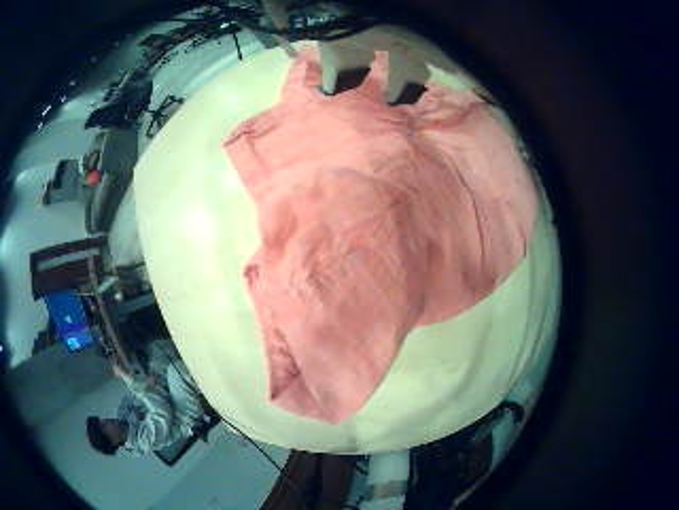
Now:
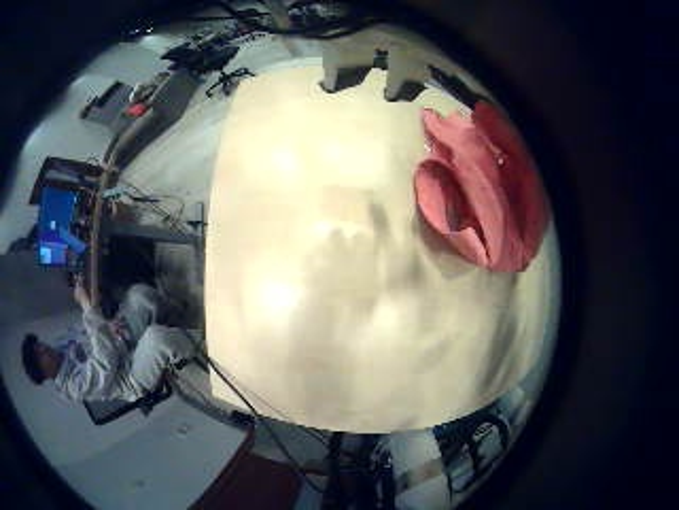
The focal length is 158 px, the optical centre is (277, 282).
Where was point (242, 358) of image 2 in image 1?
[232, 414]
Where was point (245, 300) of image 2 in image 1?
[214, 386]
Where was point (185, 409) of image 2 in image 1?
hidden
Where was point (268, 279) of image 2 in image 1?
[219, 376]
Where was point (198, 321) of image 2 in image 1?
hidden
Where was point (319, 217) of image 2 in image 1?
[224, 340]
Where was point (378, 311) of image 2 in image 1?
hidden
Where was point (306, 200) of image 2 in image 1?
[211, 326]
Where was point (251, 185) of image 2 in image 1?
[178, 312]
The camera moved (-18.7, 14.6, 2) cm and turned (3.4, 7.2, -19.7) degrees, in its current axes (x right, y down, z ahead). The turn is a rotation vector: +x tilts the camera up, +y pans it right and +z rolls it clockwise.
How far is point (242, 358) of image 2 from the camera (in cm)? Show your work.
Match in image 1: (232, 414)
Lens distortion: too large to triangulate
Depth by eye ≈ 23.8 cm
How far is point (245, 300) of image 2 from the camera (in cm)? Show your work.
Match in image 1: (214, 386)
Lens distortion: too large to triangulate
Depth by eye ≈ 23.0 cm
